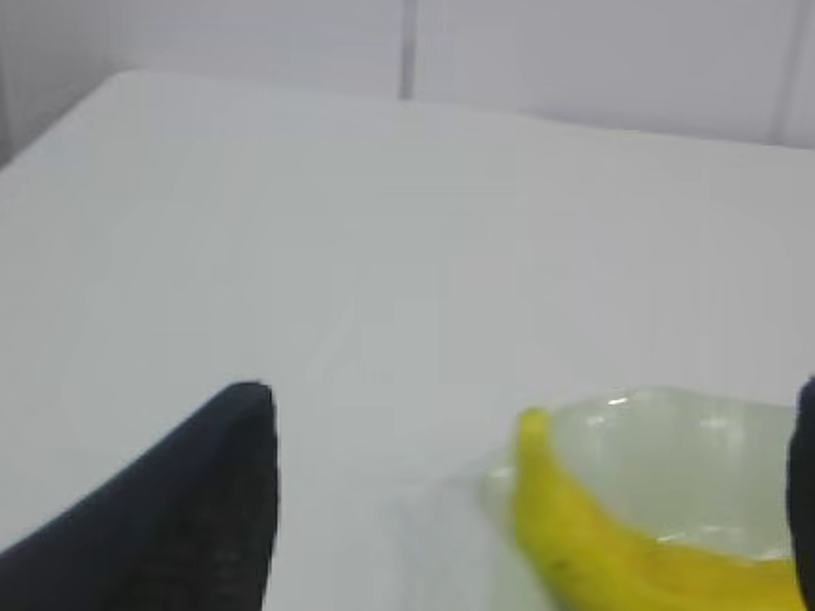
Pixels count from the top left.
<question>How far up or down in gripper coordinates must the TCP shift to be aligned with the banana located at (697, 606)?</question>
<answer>192 millimetres down.</answer>
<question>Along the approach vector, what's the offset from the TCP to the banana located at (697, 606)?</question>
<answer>~173 millimetres.</answer>
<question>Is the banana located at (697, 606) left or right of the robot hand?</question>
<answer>Right.</answer>
